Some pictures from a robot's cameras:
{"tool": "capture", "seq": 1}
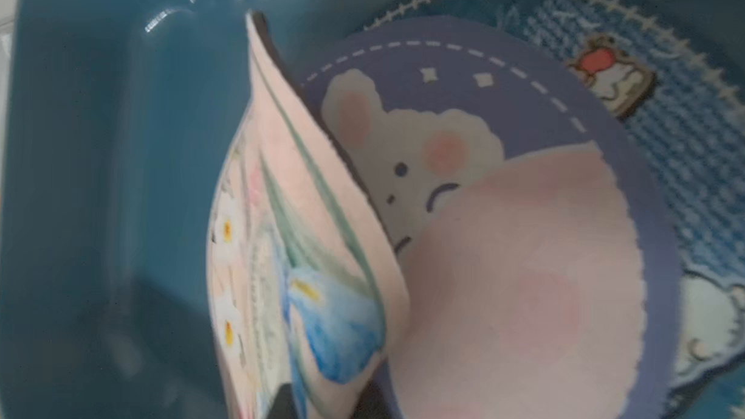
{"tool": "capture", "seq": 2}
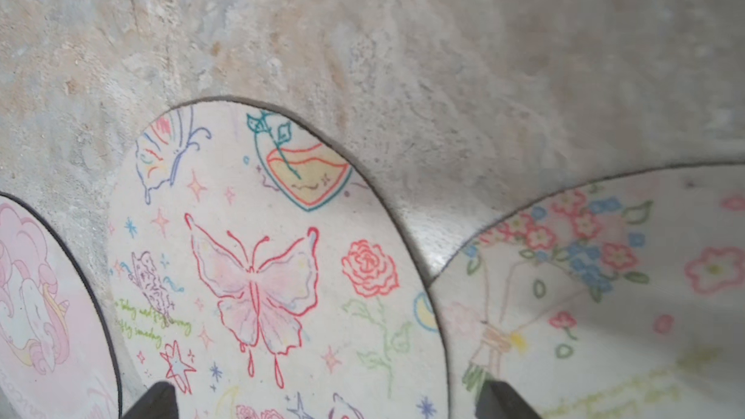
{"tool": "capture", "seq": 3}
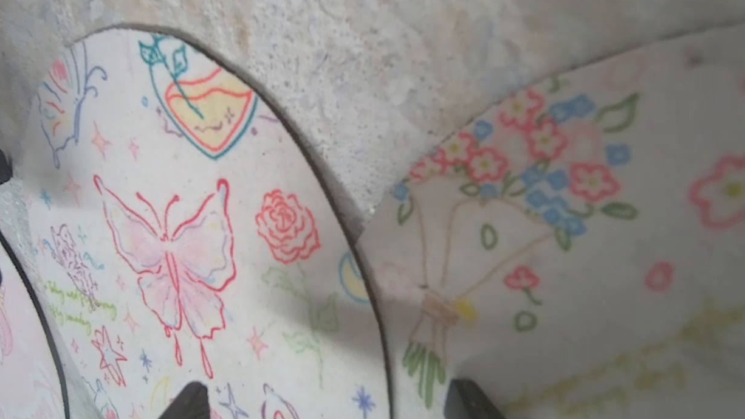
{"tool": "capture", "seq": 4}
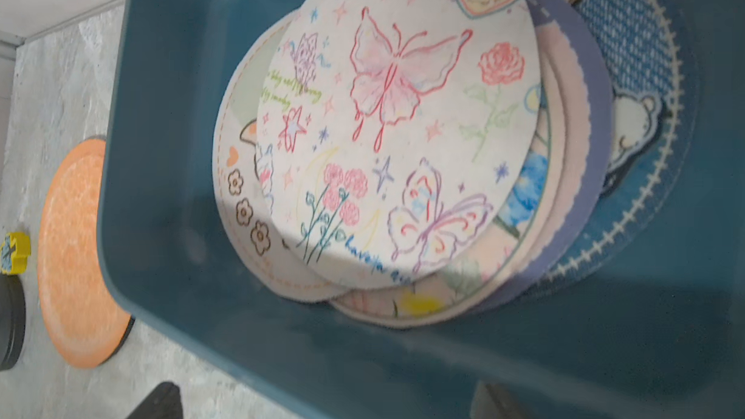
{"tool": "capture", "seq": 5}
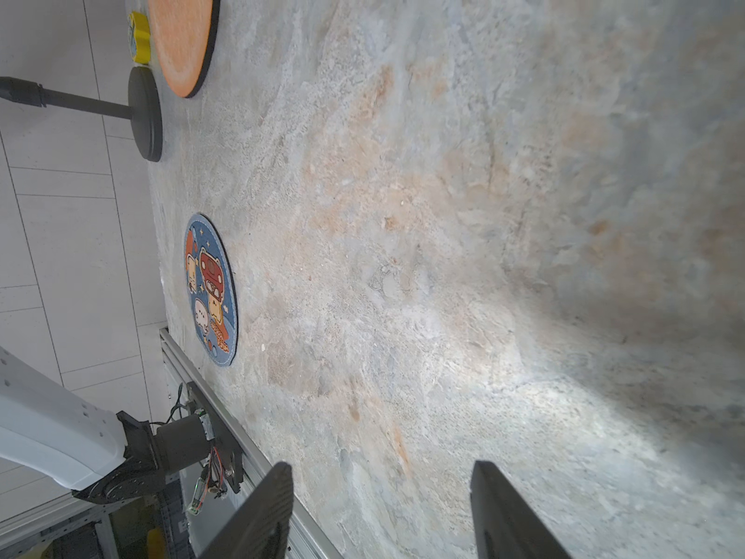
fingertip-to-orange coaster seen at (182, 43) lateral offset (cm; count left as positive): 21.5
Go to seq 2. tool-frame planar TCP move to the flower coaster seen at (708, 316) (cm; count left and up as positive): (-9.0, 1.3)
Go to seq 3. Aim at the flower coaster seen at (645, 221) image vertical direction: up
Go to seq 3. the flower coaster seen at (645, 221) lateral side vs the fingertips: right
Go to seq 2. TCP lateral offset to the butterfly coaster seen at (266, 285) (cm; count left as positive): 2.7
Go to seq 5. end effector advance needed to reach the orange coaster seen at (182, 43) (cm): 33.8
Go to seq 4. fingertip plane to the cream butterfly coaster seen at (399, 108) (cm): 15.0
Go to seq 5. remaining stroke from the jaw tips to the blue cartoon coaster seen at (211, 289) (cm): 28.9
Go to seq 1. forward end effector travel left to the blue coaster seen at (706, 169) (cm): 3.9
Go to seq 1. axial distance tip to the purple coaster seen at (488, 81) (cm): 8.0
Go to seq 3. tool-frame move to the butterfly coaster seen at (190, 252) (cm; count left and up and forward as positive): (4.6, 0.3, 4.4)
